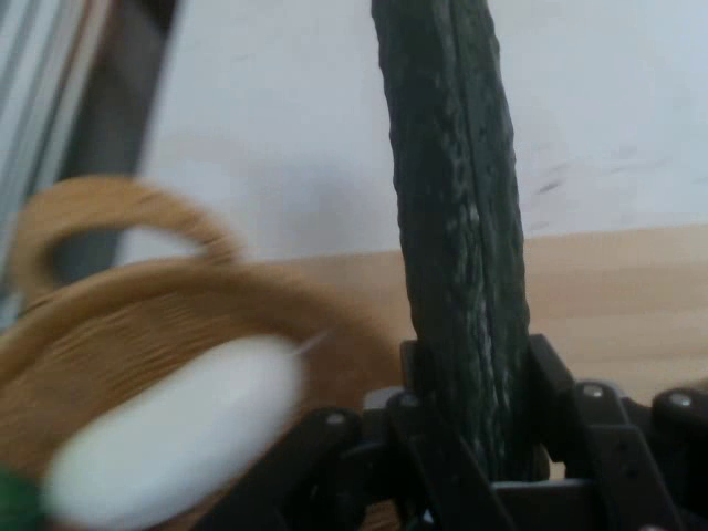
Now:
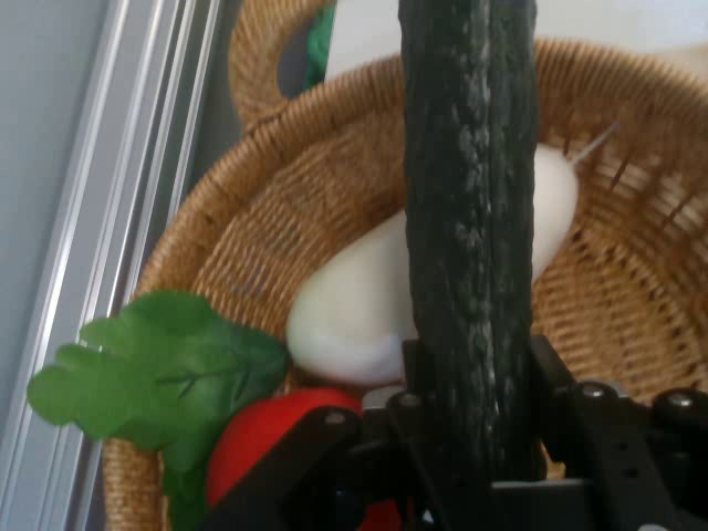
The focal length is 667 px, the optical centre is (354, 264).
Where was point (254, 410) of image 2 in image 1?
out of view
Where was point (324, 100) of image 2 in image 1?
[93, 288]
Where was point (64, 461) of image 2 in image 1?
out of view
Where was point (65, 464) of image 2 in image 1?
out of view
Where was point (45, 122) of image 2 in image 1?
out of view
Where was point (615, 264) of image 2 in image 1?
hidden
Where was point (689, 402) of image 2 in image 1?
on the gripper
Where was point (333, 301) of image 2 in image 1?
[81, 460]
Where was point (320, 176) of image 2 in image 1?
[97, 342]
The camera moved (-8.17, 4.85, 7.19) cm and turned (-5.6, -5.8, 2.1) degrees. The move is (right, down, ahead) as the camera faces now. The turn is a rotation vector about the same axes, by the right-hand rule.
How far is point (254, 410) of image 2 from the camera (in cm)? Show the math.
Same point in image 1: out of view, so can't triangulate
Depth ≈ 24.7 cm
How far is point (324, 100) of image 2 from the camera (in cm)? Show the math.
Same point in image 1: (93, 288)
Lens distortion: small
Corrected for the turn = (93, 288) rotated by (5.6, 5.8, -2.1) degrees = (168, 231)
Shift in x = 168 − 324 = -156 px
Pixels from centre = 168 − 354 = -186 px
Depth = (focal length × move right − pixels from centre × move ahead) ÷ shift = (667 × (-8.17) − (-186) × 7.19) ÷ (-156) = (-5449.39 − (-1337.34)) ÷ (-156) = -4112.05 ÷ (-156) = 26.4 cm
